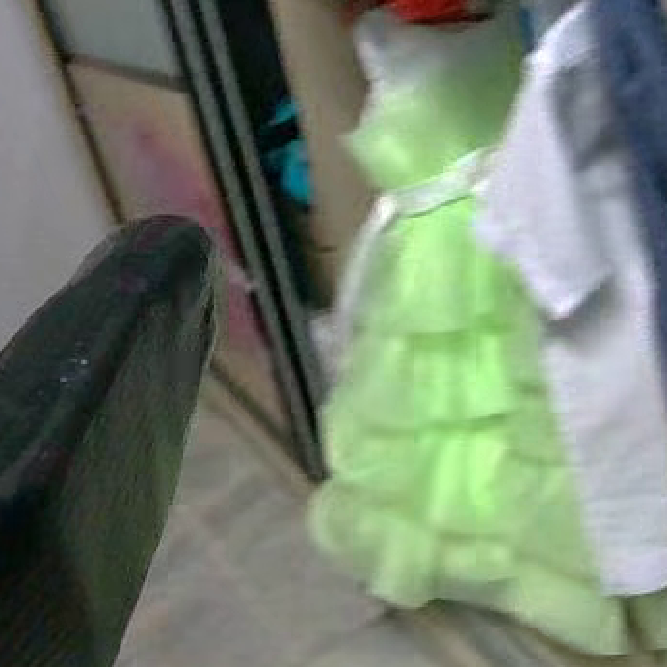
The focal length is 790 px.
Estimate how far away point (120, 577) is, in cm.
7.3
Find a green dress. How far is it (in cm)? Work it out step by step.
Pixel: (446, 502)
Opposite edges: (377, 100), (474, 603)
Apparent span = √((474 - 377)² + (603 - 100)²) = 512 px
Actual span ≈ 51.2 cm
Depth = focal length × actual span / apparent span = 790 × 51.2 / 512 = 79.0 cm
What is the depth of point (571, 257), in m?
0.55
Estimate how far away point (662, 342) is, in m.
0.56
